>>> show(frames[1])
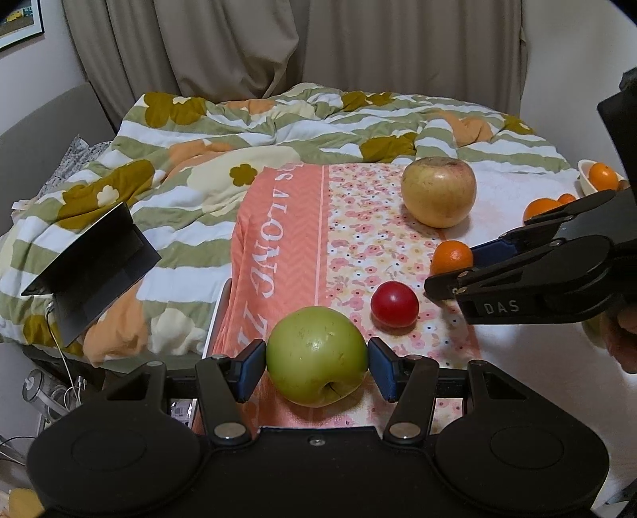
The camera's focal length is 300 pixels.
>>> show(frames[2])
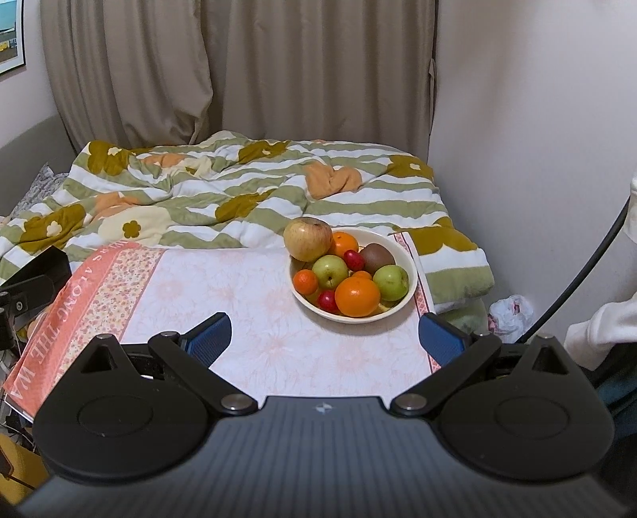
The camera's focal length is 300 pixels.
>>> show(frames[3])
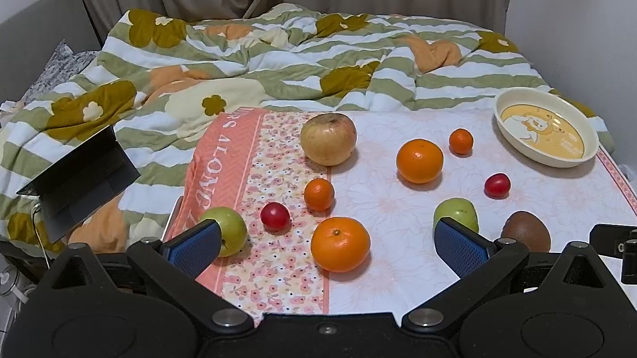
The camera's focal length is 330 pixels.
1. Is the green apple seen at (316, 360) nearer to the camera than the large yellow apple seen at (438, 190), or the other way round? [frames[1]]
green apple
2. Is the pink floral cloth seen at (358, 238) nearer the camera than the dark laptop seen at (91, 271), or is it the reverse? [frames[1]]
pink floral cloth
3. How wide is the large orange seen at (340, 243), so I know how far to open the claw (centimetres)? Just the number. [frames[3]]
5.9
